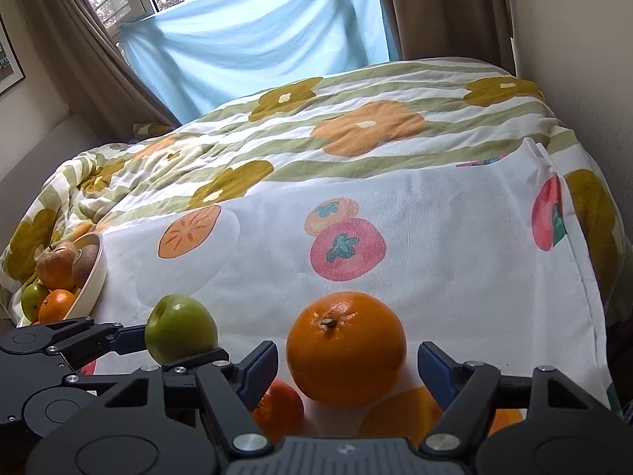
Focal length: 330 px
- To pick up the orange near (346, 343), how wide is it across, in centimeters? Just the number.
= 5.2
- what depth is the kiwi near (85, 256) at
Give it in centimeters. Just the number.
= 29.8
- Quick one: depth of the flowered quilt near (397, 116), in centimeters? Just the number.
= 75.0
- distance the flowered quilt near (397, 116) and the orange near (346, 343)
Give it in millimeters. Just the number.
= 759
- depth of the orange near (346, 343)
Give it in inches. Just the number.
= 5.0
